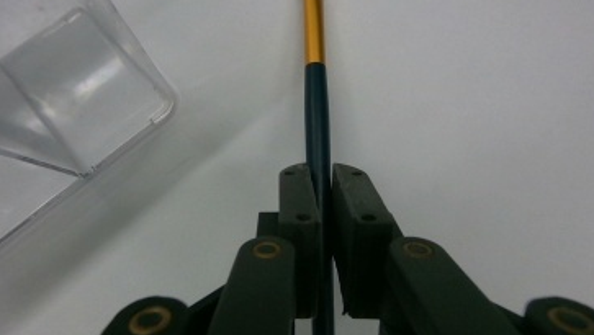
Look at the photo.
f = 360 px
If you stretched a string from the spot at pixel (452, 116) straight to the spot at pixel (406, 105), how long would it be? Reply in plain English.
A string stretched from the spot at pixel (452, 116) to the spot at pixel (406, 105) would measure 0.018 meters.
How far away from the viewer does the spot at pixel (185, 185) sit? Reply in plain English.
The depth of the spot at pixel (185, 185) is 0.125 meters.
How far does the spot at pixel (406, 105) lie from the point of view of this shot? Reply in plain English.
The spot at pixel (406, 105) has a depth from the camera of 0.136 meters.
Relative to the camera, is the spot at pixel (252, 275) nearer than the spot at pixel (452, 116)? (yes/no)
yes
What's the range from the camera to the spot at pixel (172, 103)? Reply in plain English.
From the viewpoint of this photo, the spot at pixel (172, 103) is 0.129 meters away.
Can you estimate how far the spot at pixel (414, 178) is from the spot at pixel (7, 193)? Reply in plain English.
The vector from the spot at pixel (7, 193) to the spot at pixel (414, 178) has a length of 0.144 meters.
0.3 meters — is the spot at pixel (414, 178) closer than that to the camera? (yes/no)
yes
